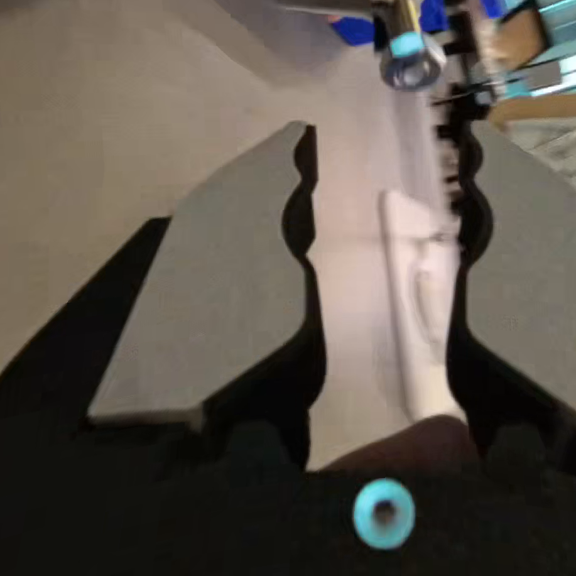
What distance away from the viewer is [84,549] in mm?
59

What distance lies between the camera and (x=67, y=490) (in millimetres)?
67

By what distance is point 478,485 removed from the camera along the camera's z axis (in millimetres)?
55

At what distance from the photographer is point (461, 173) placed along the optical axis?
112 millimetres

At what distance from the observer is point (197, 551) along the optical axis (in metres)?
0.056

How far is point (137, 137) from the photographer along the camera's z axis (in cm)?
23.7

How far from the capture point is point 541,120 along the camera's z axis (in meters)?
0.416

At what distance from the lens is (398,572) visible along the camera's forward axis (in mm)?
52

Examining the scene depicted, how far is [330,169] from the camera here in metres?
0.402
